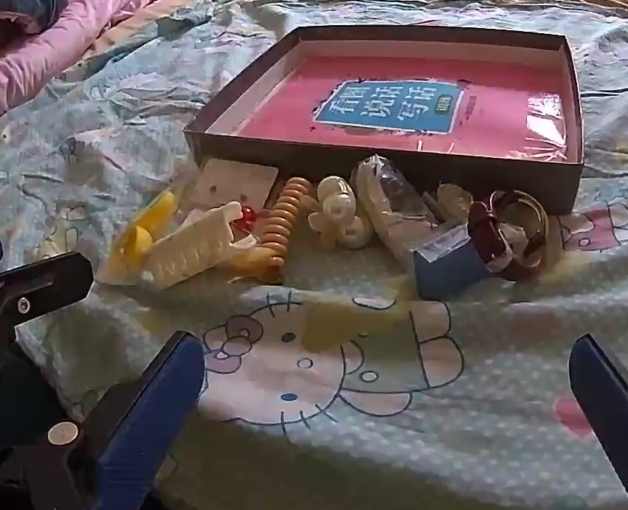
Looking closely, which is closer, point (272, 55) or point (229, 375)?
point (229, 375)

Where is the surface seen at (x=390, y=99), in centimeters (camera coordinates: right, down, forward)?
(6.6, -14.0, 38.7)

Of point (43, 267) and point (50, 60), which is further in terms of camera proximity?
point (50, 60)

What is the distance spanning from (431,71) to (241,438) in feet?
1.24

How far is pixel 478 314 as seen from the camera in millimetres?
214

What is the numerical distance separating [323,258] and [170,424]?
7.50 inches

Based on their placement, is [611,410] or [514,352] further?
[514,352]

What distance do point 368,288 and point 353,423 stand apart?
84 millimetres

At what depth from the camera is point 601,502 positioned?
0.463 feet

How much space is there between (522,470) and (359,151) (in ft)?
0.70

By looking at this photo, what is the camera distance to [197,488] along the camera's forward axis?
0.22 meters

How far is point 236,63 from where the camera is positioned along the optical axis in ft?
1.74

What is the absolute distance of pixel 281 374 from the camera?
22.6 centimetres

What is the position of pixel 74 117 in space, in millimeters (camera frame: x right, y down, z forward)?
(-334, -175, 537)

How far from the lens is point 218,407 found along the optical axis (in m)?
0.21

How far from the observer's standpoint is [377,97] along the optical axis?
0.39 metres

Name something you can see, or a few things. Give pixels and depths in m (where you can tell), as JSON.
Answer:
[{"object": "shallow dark box", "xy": [567, 177], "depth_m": 0.244}, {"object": "dark red bangle", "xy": [513, 232]}, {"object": "orange coil tie", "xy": [283, 217]}, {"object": "small blue box", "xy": [449, 265], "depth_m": 0.230}]

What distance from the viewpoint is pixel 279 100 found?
1.431ft
